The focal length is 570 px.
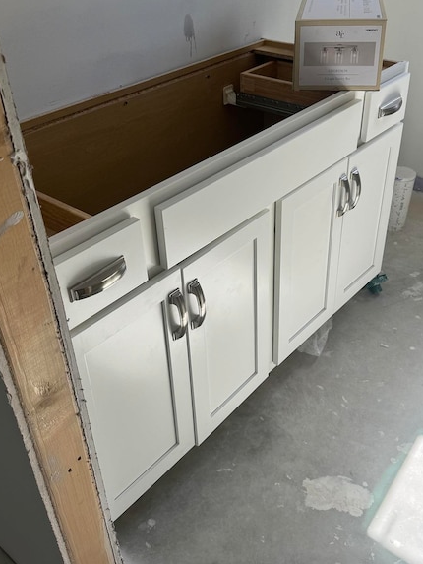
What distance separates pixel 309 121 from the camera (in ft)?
4.72

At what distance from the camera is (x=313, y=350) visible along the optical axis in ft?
6.23

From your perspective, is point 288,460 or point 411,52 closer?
point 288,460

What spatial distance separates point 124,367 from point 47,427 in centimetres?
29

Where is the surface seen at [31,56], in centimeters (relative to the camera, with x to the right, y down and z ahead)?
(-42, -53, 136)

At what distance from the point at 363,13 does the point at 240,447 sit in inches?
46.9

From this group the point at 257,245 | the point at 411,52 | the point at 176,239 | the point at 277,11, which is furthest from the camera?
the point at 411,52

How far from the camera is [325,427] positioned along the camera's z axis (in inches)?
64.9

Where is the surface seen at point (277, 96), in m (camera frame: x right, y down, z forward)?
(0.20, -0.55, 1.69)

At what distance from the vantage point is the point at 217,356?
142 centimetres

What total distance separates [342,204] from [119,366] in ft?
2.79

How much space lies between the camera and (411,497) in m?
1.45

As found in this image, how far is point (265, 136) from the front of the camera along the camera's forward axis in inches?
52.3

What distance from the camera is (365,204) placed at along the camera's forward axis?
5.89ft

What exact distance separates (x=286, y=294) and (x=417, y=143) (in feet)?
5.16

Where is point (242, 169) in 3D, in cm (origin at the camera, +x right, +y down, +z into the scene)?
(7, -24, 123)

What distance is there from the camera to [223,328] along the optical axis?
1388 mm

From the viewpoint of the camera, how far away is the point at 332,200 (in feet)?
5.27

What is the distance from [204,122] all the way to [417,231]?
1216 mm

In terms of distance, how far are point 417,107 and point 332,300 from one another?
132 cm

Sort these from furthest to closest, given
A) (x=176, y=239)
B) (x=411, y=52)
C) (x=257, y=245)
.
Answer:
(x=411, y=52)
(x=257, y=245)
(x=176, y=239)

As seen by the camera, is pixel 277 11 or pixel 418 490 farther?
pixel 277 11

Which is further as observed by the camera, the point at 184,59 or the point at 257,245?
the point at 184,59
